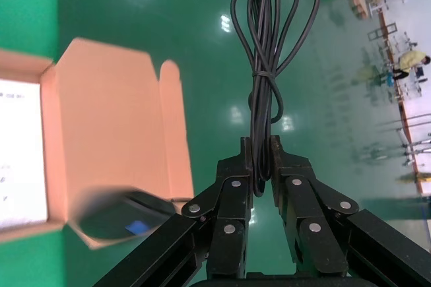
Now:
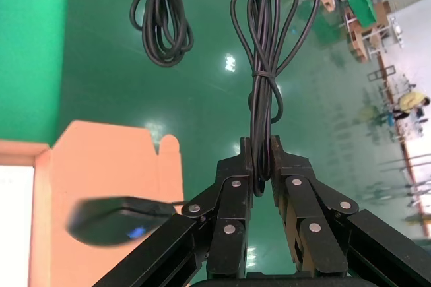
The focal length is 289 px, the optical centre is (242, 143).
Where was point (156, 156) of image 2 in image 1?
[157, 81]
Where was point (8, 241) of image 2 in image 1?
[22, 151]
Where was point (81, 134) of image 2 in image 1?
[83, 54]
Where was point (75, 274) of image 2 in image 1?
[87, 184]
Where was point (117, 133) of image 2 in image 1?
[119, 56]
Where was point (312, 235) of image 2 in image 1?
on the gripper
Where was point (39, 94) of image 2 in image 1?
[37, 13]
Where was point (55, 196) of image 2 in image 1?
[63, 110]
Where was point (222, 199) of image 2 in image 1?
on the gripper
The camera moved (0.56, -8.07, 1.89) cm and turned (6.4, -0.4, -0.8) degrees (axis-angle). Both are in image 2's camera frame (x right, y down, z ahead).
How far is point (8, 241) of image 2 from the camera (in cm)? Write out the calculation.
Match in image 1: (22, 151)
Lens distortion: small
Without the rotation = (22, 151) rotated by (-6.4, 0.4, 0.8) degrees = (23, 180)
Parallax in y = 180 − 241 = -61 px
Pixels from centre = 180 − 143 = 37 px
Depth = (focal length × move down − pixels from centre × move ahead) ÷ parallax = (289 × (-8.07) − 37 × 1.89) ÷ (-61) = (-2332.23 − 69.93) ÷ (-61) = -2402.16 ÷ (-61) = 39.4 cm
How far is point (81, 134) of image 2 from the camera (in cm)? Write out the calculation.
Match in image 1: (83, 54)
Lens distortion: small
Without the rotation = (83, 54) rotated by (-6.4, 0.4, 0.8) degrees = (91, 86)
Parallax in y = 86 − 134 = -48 px
Pixels from centre = 86 − 143 = -57 px
Depth = (focal length × move down − pixels from centre × move ahead) ÷ parallax = (289 × (-8.07) − (-57) × 1.89) ÷ (-48) = (-2332.23 − (-107.73)) ÷ (-48) = -2224.5 ÷ (-48) = 46.3 cm
